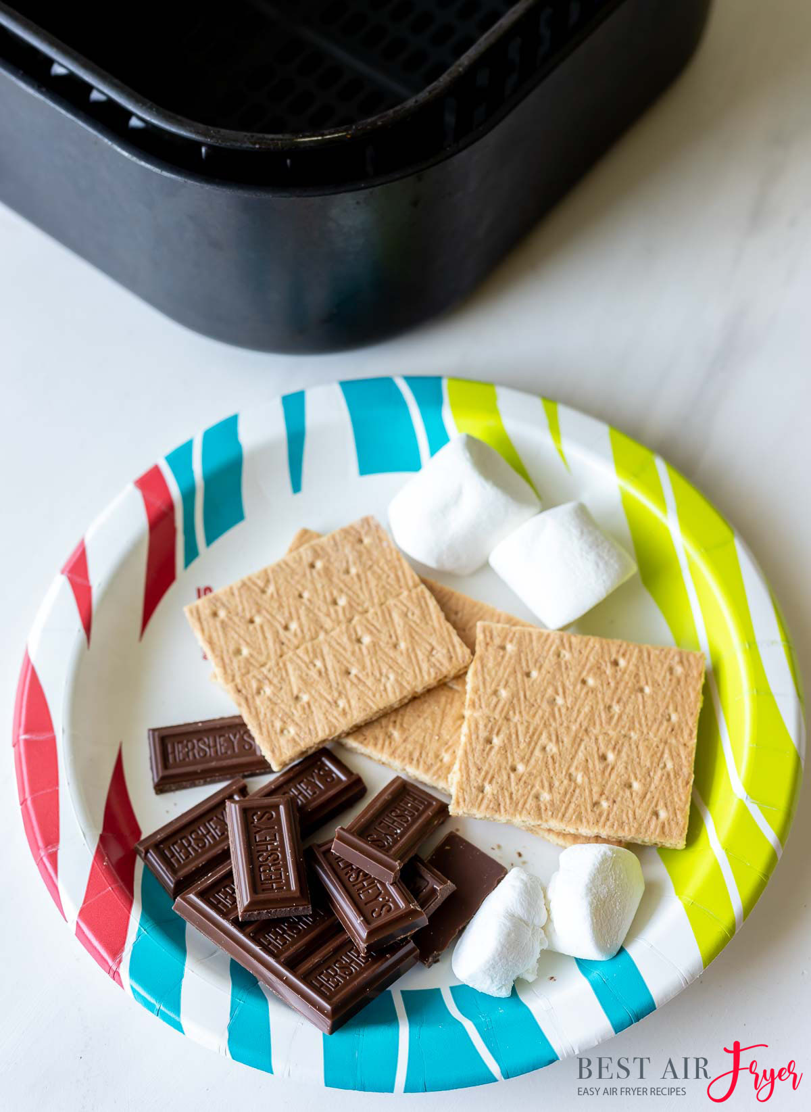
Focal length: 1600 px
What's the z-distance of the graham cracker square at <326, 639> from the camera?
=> 17.5 in
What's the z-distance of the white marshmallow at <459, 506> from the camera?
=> 17.4 in
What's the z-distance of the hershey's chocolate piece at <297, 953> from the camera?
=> 15.9 in
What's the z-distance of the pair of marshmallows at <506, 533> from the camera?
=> 17.6 in
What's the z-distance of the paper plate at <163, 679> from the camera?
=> 17.6 in
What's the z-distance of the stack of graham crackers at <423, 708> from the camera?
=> 17.4 in
